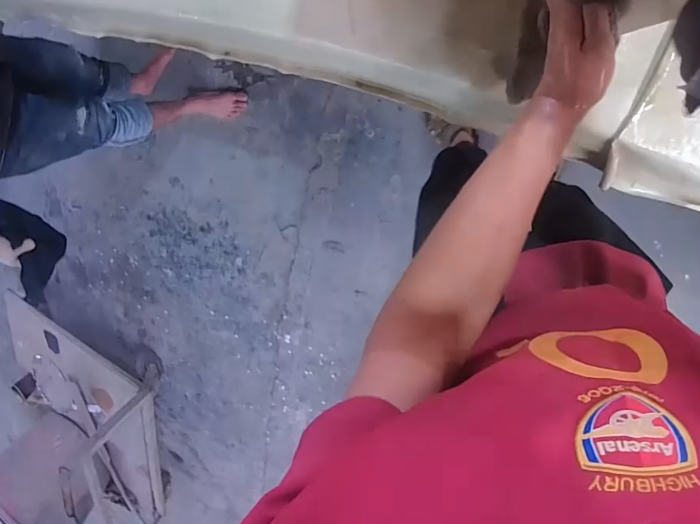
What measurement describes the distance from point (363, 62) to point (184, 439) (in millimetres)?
2220

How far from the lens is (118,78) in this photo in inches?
52.49

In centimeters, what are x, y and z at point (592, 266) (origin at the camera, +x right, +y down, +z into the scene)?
(26.0, 0.7, 47.5)

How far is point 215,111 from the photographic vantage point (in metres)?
1.485

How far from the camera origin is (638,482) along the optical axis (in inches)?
6.57

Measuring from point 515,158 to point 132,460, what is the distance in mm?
2396

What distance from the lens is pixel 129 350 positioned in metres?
2.059

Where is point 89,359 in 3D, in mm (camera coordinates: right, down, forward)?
(-1257, 457, 2003)

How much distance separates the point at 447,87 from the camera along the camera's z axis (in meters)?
0.598

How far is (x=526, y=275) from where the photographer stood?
1.577 feet

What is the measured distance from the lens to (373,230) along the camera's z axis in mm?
1536

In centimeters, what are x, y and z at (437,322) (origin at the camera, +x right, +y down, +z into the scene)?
(6.2, 4.4, 34.0)

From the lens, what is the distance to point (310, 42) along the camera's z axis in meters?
0.624

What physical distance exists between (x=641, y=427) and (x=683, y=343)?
13.4 cm

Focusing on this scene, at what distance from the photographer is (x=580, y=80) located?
341mm
